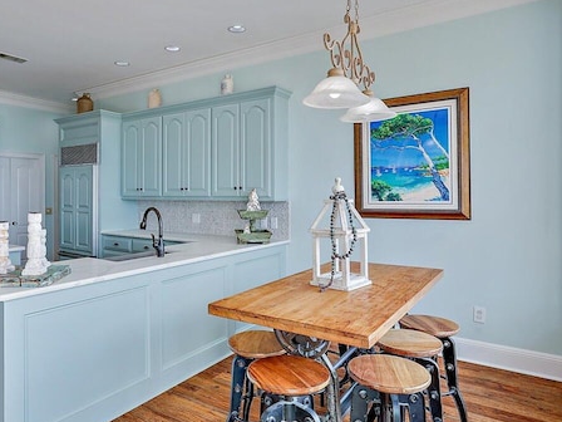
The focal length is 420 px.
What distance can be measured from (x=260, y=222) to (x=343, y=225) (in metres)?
2.30

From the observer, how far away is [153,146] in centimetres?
474

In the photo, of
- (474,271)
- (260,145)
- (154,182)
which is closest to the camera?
(474,271)

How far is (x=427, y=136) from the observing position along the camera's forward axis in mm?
3449

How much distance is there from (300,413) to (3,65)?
4803 millimetres

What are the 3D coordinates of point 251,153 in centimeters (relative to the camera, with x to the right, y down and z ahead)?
(-29, -55, 407)

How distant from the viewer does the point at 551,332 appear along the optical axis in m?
3.18

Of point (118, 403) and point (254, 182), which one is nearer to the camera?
point (118, 403)

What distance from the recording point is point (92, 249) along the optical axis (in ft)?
15.8

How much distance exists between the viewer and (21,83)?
5.10 meters

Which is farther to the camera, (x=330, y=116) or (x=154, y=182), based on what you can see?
(x=154, y=182)

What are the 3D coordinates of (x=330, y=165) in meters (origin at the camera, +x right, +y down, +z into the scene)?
(0.44, -0.42, 3.91)

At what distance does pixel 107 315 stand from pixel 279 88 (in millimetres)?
2554

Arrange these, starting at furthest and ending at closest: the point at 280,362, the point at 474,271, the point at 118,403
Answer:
the point at 474,271, the point at 118,403, the point at 280,362

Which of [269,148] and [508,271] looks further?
[269,148]

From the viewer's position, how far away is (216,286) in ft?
10.4

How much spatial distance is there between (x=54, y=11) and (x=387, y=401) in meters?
3.51

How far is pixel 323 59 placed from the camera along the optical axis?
3949 millimetres

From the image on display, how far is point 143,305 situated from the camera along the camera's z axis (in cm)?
252

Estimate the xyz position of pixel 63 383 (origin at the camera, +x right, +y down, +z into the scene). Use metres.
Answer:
(-1.12, 0.89, 2.10)

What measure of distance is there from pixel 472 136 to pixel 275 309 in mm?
2342

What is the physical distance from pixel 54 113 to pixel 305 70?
432 centimetres

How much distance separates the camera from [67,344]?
210cm
